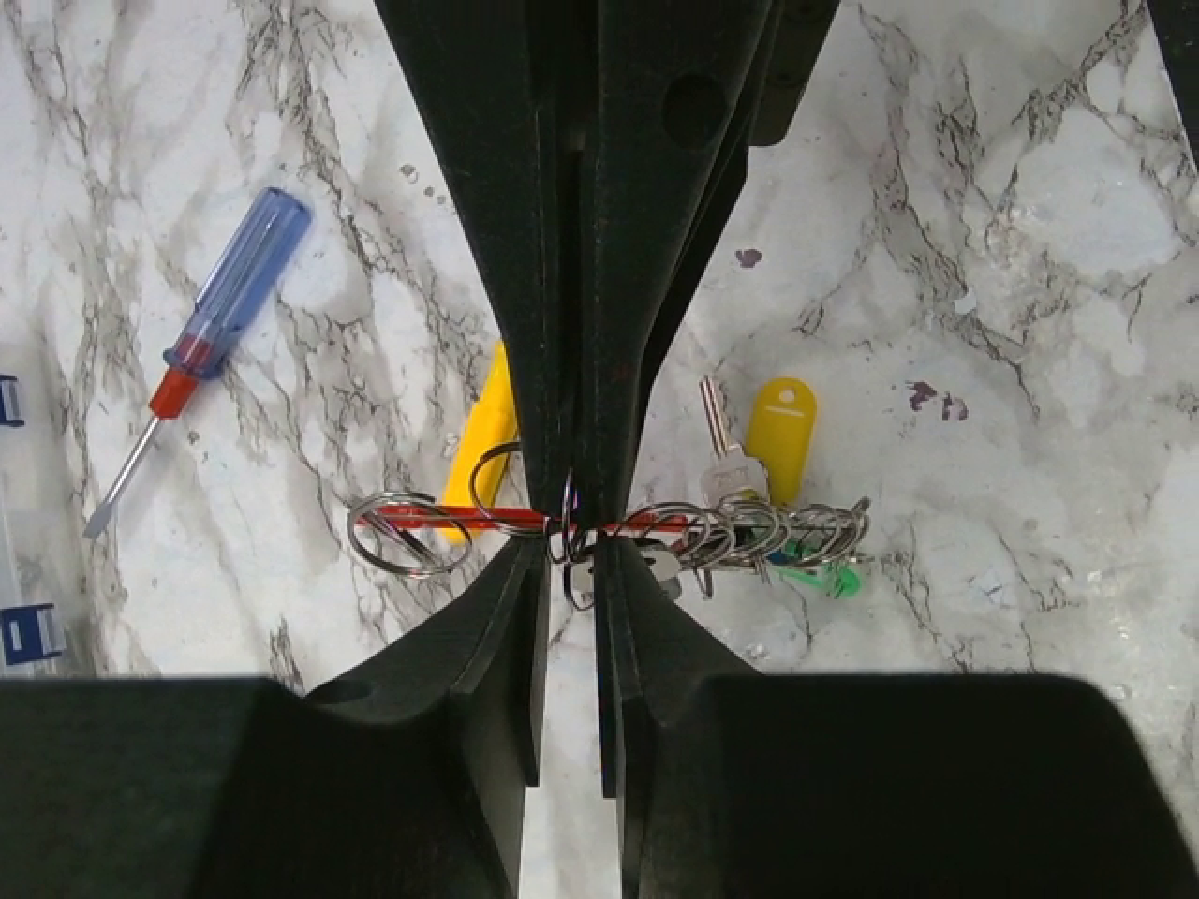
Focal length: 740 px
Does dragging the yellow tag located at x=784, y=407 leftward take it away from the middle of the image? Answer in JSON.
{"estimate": "no"}
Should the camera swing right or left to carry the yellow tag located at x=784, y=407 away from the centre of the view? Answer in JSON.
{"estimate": "left"}
